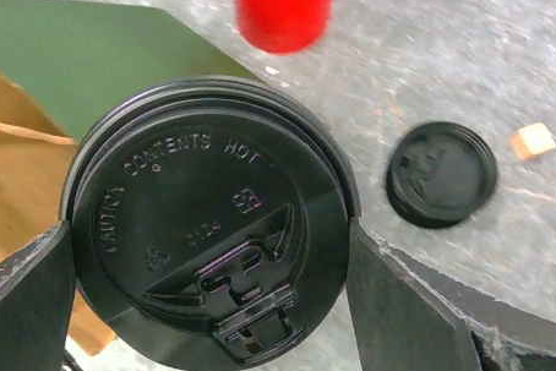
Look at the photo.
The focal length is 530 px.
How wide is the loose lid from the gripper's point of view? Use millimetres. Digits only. 99
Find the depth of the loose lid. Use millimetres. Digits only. 481
